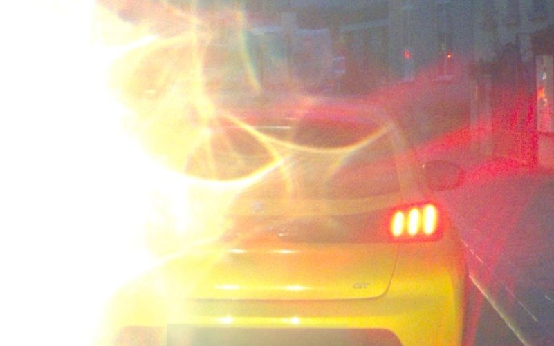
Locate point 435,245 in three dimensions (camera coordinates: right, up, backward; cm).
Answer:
(60, -27, -894)

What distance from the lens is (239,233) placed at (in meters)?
8.80

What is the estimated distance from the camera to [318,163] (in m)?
8.95

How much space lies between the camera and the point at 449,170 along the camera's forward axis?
9068 mm

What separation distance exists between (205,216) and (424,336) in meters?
0.93

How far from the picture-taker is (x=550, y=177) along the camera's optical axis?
102 feet

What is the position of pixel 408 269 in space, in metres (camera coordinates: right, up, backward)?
(0.49, -0.36, -8.88)

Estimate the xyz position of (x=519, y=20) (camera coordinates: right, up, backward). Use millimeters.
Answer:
(4806, 3012, -46990)

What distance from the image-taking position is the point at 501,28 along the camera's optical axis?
4851 cm

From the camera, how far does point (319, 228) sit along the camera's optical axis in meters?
8.81

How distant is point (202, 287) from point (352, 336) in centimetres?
59

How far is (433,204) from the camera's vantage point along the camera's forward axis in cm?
902

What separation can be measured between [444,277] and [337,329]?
470mm

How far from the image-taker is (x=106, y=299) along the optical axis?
8889 mm

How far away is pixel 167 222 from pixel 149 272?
20 centimetres

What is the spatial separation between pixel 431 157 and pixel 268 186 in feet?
2.87

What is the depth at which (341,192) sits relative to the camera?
29.1 ft

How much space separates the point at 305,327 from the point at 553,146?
27.1 metres
